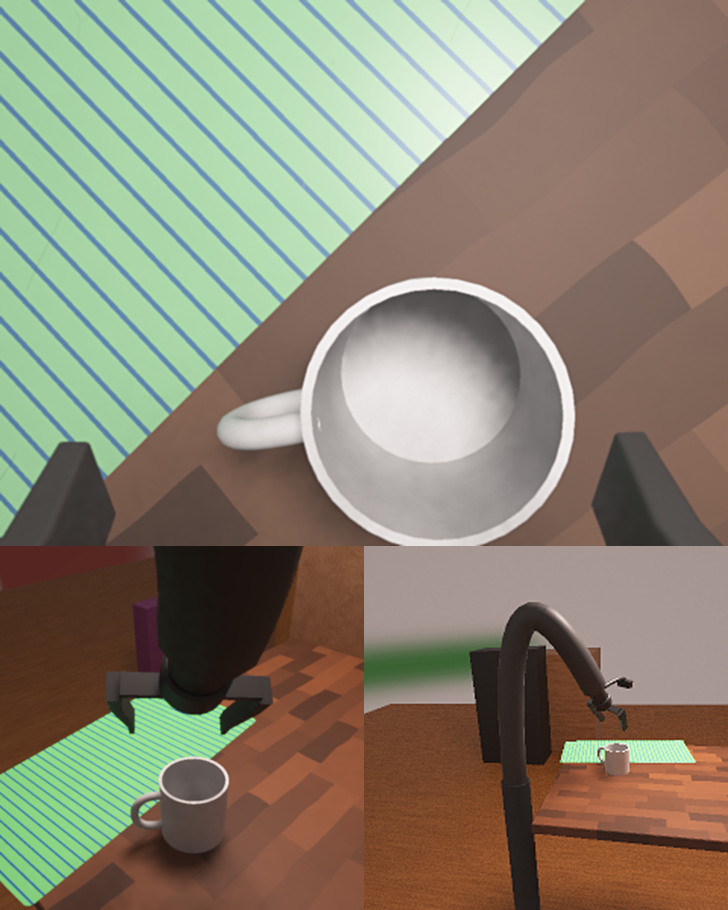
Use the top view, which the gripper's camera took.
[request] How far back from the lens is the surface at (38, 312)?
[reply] 28.1 centimetres
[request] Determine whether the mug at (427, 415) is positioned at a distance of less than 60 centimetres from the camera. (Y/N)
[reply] Y
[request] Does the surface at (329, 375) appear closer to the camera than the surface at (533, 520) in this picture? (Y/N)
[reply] Y
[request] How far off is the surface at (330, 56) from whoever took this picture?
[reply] 27.0 centimetres
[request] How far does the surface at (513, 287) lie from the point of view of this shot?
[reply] 26.4 centimetres
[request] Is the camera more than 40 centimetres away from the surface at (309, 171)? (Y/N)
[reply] N
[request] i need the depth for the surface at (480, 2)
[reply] 26.5 centimetres
